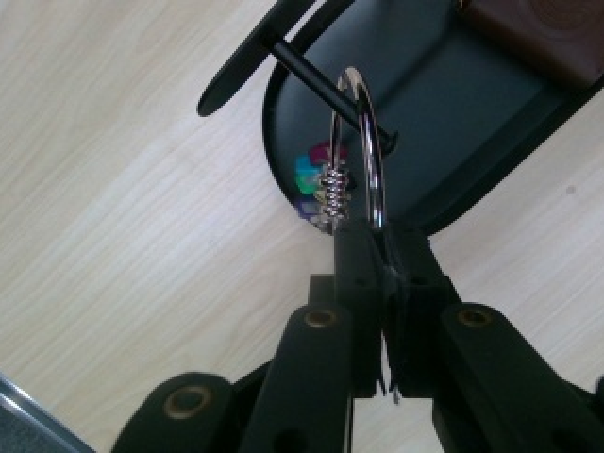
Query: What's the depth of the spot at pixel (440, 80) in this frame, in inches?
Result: Roughly 10.5in.
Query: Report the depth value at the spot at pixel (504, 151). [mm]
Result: 275mm from the camera.
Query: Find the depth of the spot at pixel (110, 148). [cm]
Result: That's 29.0cm.
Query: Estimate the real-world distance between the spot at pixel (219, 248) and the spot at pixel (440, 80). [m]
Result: Straight line: 0.192m.
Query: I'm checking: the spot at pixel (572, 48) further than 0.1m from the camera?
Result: yes
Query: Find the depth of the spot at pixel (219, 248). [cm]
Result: The camera is 30.0cm from the spot at pixel (219, 248).
